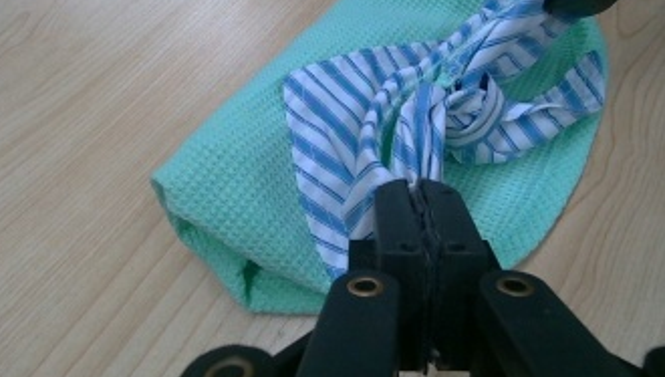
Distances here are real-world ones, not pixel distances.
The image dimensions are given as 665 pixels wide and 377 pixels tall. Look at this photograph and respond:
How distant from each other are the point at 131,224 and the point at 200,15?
0.374 feet

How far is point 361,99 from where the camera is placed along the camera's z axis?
16.2cm

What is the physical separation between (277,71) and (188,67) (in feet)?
0.218

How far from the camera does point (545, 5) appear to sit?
131mm

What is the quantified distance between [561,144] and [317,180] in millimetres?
95

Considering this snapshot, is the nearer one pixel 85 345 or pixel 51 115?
pixel 85 345

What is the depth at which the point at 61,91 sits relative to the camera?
0.711 feet

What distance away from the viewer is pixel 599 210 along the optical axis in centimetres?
14.9

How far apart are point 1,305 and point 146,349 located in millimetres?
62

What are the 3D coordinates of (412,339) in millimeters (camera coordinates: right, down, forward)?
(14, 27, 77)

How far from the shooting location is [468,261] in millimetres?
74

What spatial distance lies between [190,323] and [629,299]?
14.7 cm

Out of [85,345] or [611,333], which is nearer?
[611,333]

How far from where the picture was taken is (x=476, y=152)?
0.156 metres

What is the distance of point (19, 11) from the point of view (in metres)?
0.249

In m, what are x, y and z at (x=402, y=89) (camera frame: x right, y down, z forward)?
(0.026, -0.036, 0.160)

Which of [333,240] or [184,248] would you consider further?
[184,248]

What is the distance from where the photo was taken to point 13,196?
7.57 inches

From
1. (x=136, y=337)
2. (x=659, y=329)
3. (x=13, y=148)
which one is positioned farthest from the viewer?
(x=13, y=148)

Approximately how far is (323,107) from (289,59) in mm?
31

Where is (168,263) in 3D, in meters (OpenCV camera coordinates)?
(-0.060, 0.028, 0.167)

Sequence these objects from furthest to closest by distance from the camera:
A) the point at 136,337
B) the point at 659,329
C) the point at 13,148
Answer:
1. the point at 13,148
2. the point at 136,337
3. the point at 659,329

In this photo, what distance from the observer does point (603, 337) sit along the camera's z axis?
0.131 meters
